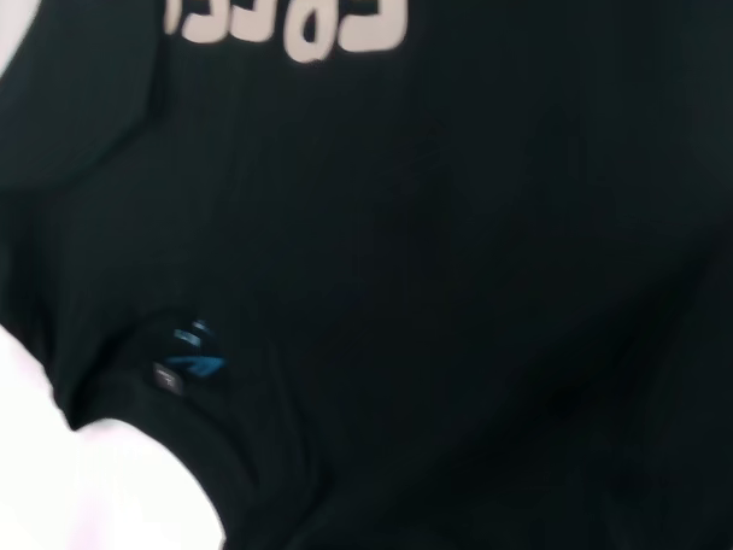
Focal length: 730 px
How far back from the lens is the surface at (65, 373)?
approx. 39.7 cm

how far is the surface at (259, 21) from the surface at (65, 373) in real life
approx. 21.2 cm

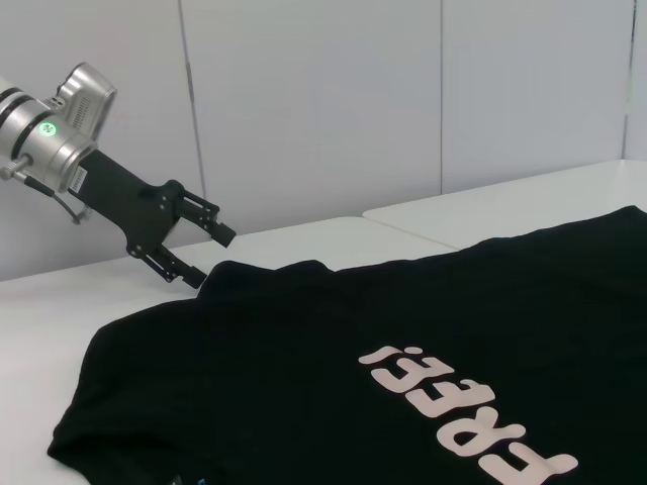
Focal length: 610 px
How far back from the lens is the surface at (630, 238)?
approx. 70.2 cm

how far is the surface at (122, 122) from the surface at (280, 42) in real life
approx. 23.8 cm

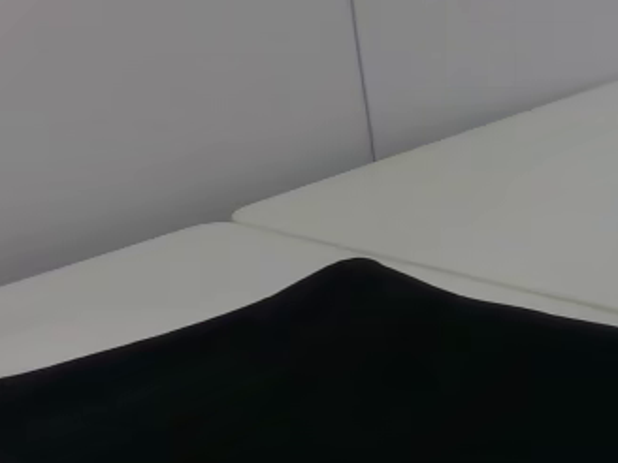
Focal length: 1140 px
How far back from the lens is the surface at (605, 352)?
approx. 53.8 cm

how far is the surface at (528, 32) from the surface at (543, 34) in real life
approx. 1.9 cm

